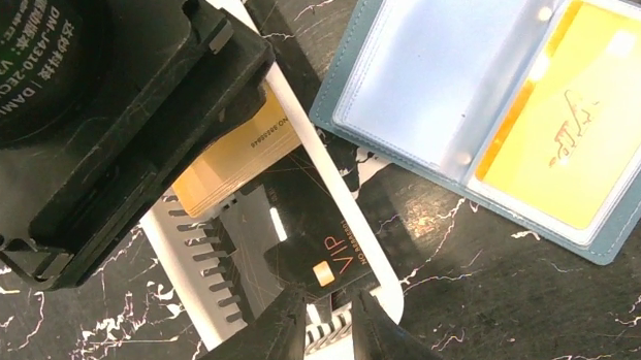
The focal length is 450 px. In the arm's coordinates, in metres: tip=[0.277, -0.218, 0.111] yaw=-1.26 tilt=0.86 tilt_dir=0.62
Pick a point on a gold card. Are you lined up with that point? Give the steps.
Gold card: pixel (616, 64)
Spot straight below the gripper: (378, 269)
Gap right in the image ≈ 0.100 m
Gap up in the image ≈ 0.091 m
Image right, in the arm's axes = (cos(yaw), sin(yaw)) = (cos(-1.26), sin(-1.26)) = (0.306, -0.952)
Image up, in the arm's axes = (-sin(yaw), cos(yaw)) = (0.952, 0.306)
Move = gap right × image right + gap up × image up = 0.100 × (0.306, -0.952) + 0.091 × (0.952, 0.306) = (0.117, -0.067) m
New position = tip + move = (0.277, -0.218) + (0.117, -0.067) = (0.394, -0.285) m
Distance to move = √(0.117² + (-0.067)²) = 0.135 m
Lined up (within 0.02 m)? 0.135 ≥ 0.02, so no
